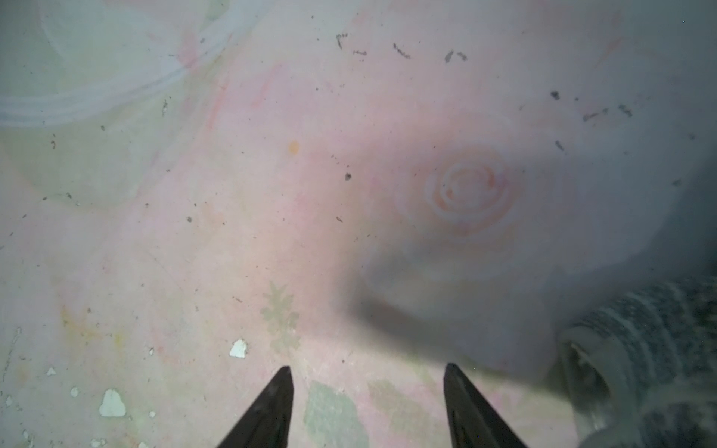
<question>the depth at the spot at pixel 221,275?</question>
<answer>I'd say 0.141 m.</answer>
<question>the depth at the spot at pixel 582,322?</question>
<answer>I'd say 0.103 m.</answer>
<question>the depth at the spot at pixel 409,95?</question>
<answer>I'd say 0.120 m.</answer>
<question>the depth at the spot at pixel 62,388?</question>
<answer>I'd say 0.166 m.</answer>
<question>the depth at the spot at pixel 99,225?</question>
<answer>I'd say 0.158 m.</answer>
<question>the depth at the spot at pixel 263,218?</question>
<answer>I'd say 0.136 m.</answer>
